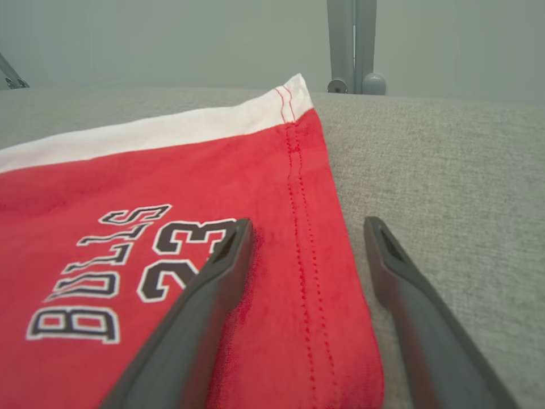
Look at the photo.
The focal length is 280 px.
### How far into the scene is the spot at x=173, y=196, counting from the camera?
About 142 mm.

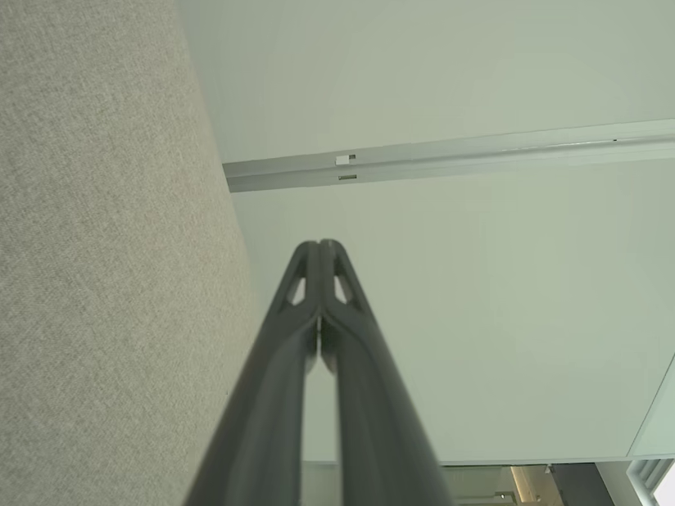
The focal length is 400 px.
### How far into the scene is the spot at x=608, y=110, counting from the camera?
About 635 mm.

